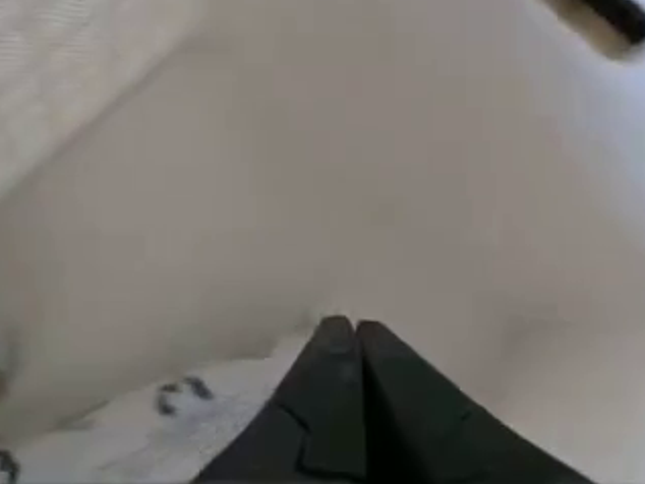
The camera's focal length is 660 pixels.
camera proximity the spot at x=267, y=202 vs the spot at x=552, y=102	the spot at x=552, y=102
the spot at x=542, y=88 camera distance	0.274 metres
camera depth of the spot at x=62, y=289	0.321 metres
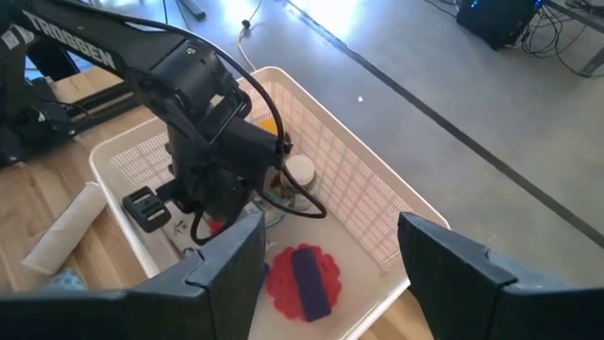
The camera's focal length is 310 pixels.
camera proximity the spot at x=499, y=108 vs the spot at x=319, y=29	the spot at x=499, y=108
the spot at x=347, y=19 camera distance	2.554 metres
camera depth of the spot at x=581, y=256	1.543 metres
